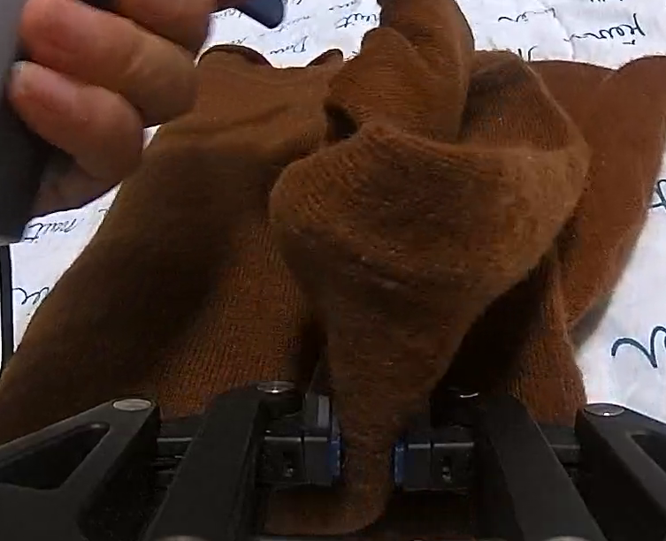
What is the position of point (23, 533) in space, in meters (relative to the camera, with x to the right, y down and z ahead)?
(-0.032, 0.028, 0.059)

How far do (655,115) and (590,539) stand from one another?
170mm

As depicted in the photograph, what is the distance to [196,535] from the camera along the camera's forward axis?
0.063 metres

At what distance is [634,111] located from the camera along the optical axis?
19.3cm

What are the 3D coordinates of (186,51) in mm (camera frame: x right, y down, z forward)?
(-36, -51, 148)

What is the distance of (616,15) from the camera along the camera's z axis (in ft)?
0.974

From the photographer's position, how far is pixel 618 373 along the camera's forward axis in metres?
0.147

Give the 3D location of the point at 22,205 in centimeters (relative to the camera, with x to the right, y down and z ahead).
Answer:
(-6.1, -1.2, 11.9)

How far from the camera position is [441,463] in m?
0.098

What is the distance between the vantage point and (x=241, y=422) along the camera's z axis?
0.297 feet

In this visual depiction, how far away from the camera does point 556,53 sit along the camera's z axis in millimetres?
290

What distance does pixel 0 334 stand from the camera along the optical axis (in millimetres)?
285

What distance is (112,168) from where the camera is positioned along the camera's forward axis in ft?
0.447
